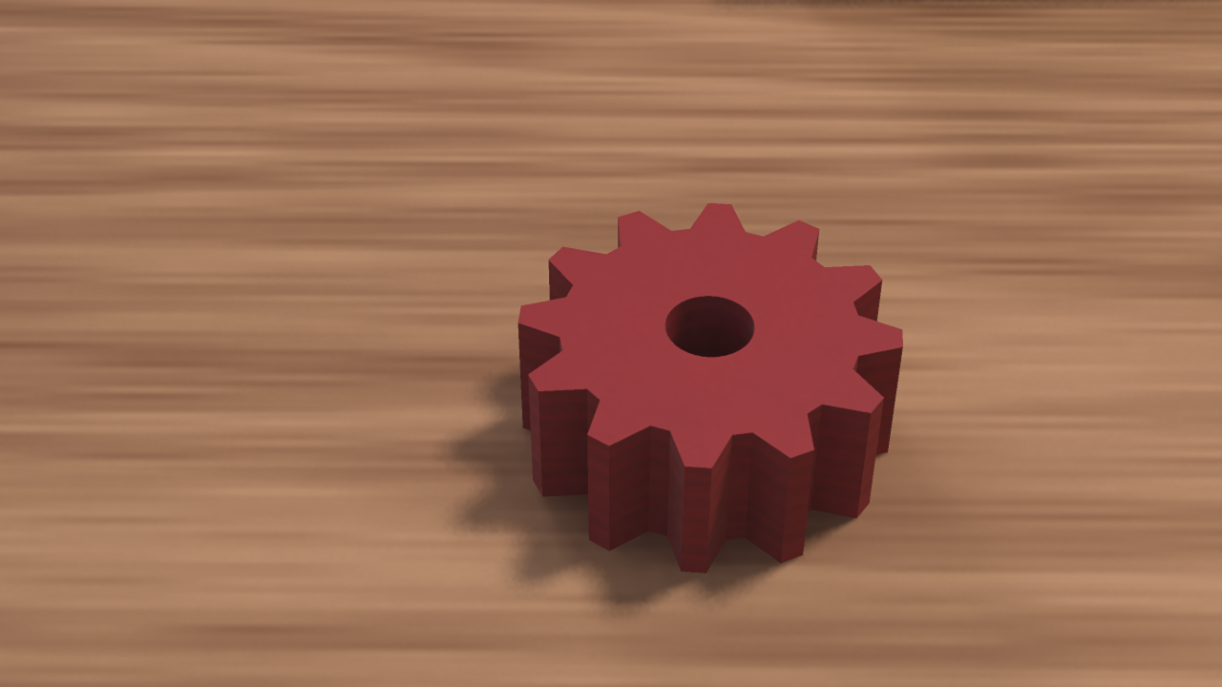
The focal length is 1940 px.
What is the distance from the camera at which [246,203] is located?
327mm

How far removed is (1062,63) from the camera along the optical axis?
0.356m

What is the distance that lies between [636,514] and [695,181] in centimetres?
8.0

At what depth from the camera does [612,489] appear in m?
0.263

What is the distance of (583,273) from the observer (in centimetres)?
28.2

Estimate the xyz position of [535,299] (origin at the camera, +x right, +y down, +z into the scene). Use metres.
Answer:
(-0.012, -0.007, 0.310)

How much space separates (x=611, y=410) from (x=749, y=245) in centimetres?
4.0

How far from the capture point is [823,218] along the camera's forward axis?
32.4 centimetres

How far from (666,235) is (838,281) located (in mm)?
27

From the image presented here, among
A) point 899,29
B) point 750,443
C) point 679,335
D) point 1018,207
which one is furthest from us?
point 899,29

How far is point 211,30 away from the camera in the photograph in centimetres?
36.4

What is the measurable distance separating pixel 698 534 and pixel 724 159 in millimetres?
93

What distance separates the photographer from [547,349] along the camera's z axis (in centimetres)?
27.5

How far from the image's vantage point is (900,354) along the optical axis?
27.1cm

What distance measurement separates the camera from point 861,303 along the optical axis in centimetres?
28.0

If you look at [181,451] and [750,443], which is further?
[181,451]

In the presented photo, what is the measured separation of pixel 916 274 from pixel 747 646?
0.081 m

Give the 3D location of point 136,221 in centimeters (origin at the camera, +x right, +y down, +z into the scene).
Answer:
(-7.9, -2.0, 32.4)

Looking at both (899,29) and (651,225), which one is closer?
(651,225)

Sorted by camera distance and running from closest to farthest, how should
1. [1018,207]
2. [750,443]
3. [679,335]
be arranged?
[750,443], [679,335], [1018,207]

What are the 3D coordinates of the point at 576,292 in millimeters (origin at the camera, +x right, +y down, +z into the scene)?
(-5, -7, 279)

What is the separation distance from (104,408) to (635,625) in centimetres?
9.0

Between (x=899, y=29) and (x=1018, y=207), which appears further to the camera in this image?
(x=899, y=29)
